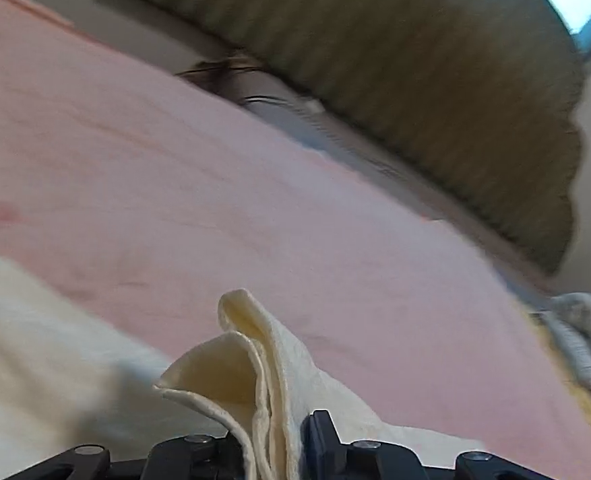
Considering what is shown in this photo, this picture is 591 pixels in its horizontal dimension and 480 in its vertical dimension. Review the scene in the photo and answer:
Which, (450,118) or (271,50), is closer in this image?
(271,50)

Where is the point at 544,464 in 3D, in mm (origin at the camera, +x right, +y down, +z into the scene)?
(238, 206, 402)

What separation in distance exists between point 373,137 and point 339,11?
43.1 centimetres

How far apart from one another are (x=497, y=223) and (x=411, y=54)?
0.813m

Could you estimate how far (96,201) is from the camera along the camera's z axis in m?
0.294

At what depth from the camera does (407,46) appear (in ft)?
4.627

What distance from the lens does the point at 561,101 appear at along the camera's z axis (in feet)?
5.389

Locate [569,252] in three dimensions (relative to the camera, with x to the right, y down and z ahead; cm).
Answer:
(124.5, 2.5, 207.2)

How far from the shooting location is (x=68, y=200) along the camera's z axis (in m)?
0.275

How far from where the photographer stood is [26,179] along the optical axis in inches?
10.33

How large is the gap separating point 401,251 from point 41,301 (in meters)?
0.493

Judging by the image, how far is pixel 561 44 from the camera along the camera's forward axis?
4.966 ft

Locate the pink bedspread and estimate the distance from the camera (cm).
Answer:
(100, 154), 34.1 cm

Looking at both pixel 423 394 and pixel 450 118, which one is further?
pixel 450 118

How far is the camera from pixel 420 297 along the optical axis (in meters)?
0.528

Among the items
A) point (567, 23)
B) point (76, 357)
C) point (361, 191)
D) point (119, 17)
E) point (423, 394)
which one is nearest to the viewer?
point (76, 357)

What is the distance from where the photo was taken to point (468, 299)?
2.122 ft

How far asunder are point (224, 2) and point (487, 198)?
117.5cm
